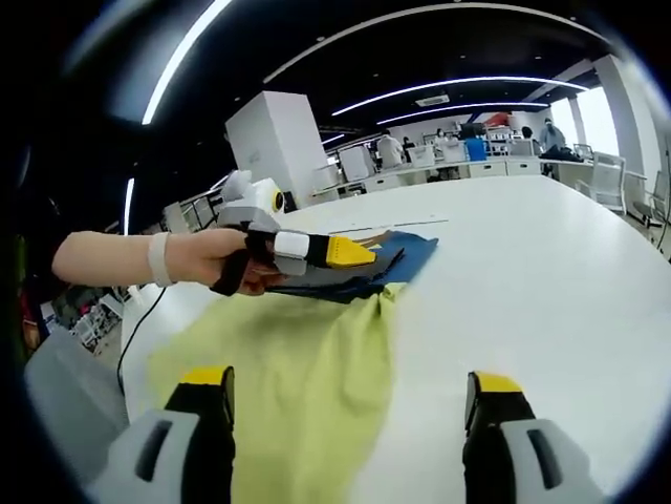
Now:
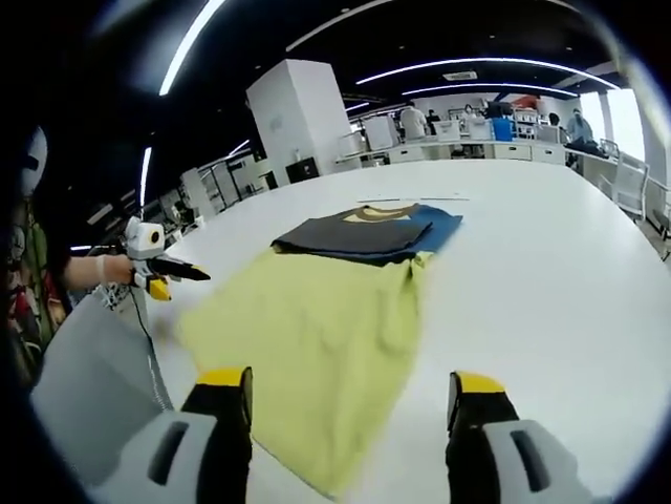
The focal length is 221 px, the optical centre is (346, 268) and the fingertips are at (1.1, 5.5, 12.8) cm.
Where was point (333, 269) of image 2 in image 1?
[295, 308]
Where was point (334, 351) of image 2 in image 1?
[287, 405]
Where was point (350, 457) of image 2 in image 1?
out of view
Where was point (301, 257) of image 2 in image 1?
[263, 297]
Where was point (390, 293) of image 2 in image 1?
[352, 335]
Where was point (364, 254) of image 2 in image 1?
[328, 290]
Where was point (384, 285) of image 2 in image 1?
[346, 325]
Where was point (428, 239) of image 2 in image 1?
[400, 268]
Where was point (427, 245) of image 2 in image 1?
[398, 274]
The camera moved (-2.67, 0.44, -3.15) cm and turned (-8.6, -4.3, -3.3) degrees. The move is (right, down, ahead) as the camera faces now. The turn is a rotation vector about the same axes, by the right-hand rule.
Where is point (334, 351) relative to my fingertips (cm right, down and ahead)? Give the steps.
Match in image 1: (287, 405)
Lens distortion: too large to triangulate
Depth by eye: about 18.8 cm
Right of the camera: about -1.1 cm
Down from the camera: about 7.4 cm
From the fingertips = (right, down, depth) - fingertips = (-1.1, 7.4, 18.8) - (1.1, 5.5, 12.8) = (-2.2, 1.9, 6.0) cm
Between the fingers? no
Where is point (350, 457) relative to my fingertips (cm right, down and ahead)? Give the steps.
Match in image 1: out of view, so can't triangulate
Depth by eye: about 10.4 cm
Right of the camera: about 0.2 cm
Down from the camera: about 12.2 cm
From the fingertips = (right, down, depth) - fingertips = (0.2, 12.2, 10.4) - (1.1, 5.5, 12.8) = (-0.9, 6.7, -2.4) cm
Between the fingers? no
